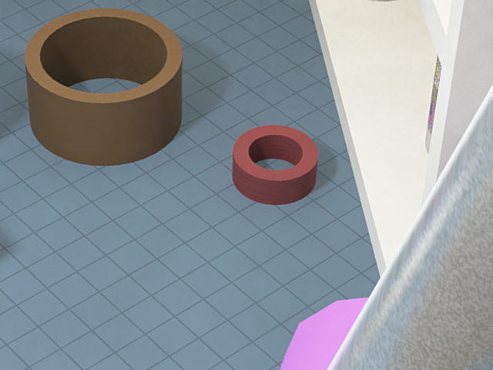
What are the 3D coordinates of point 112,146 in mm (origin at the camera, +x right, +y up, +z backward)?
(-79, 23, -893)

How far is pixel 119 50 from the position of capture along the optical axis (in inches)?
37.41

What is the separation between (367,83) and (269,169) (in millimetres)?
106

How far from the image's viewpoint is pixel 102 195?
2.899ft

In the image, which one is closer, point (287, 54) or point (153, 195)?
point (153, 195)

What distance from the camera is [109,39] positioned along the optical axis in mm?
945

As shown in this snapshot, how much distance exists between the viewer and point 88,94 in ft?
2.875

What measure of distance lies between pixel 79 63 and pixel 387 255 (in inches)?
9.73

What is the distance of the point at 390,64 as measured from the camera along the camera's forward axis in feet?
3.144

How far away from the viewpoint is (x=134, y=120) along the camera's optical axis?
88.5cm

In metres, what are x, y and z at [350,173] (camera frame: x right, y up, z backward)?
(0.062, 0.007, -0.905)

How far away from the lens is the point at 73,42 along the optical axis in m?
0.939

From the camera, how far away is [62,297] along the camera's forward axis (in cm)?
82.1

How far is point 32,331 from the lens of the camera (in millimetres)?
803

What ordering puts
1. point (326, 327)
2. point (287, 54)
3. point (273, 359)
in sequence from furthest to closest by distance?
point (287, 54)
point (273, 359)
point (326, 327)

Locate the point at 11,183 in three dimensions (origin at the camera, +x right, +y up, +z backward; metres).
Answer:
(-0.138, 0.001, -0.889)

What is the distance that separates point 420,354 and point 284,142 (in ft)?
1.452

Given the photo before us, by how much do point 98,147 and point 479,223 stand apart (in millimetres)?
487

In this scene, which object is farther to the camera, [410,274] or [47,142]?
[47,142]

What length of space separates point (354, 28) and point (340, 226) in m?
0.171

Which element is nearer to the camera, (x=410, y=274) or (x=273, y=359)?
(x=410, y=274)

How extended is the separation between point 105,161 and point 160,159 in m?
0.034

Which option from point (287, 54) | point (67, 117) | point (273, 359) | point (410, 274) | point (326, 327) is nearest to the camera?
point (410, 274)
